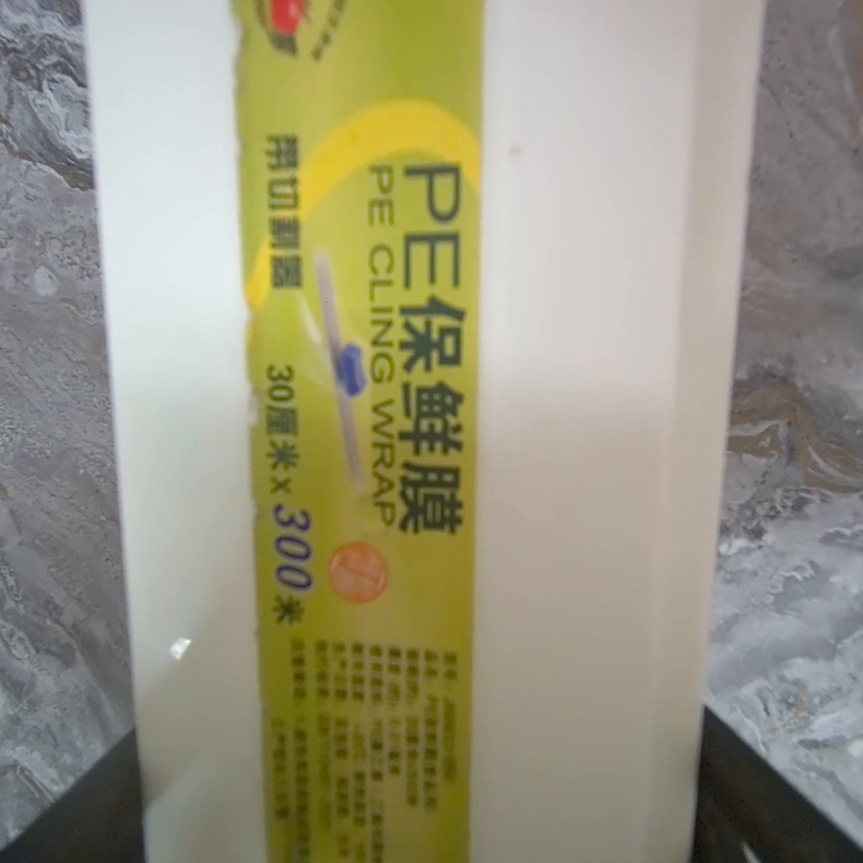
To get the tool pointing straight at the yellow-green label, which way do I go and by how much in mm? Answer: left by 9 mm and up by 97 mm
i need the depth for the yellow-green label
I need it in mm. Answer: roughly 56 mm
